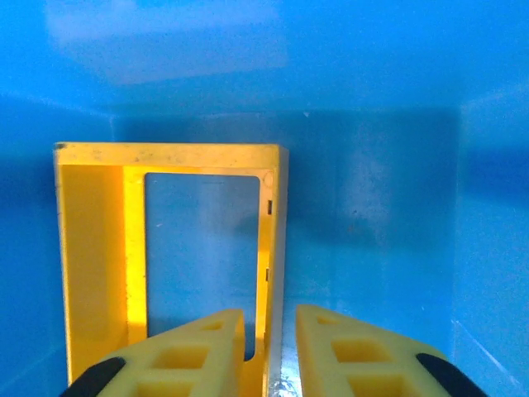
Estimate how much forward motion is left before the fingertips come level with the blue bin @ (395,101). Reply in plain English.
The blue bin @ (395,101) lies ahead of the gripper tips, along the gripper axis, by 3.3 centimeters.
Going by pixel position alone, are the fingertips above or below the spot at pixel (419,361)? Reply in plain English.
The fingertips appear above the spot at pixel (419,361) in the frame.
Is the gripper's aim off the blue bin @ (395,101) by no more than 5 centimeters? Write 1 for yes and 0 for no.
0
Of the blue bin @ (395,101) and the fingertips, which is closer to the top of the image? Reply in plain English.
The blue bin @ (395,101) is nearer the top of the image than the fingertips.
